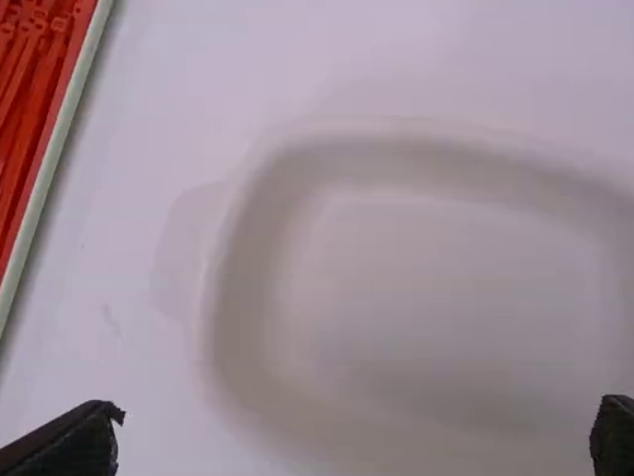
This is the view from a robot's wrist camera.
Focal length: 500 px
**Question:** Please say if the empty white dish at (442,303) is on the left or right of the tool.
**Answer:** Right!

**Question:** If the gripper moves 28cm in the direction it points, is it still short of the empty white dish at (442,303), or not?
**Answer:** no

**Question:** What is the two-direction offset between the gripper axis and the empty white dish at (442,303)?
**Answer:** Right by 3.9cm / down by 5.1cm

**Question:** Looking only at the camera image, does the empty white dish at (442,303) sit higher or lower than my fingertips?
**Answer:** Higher

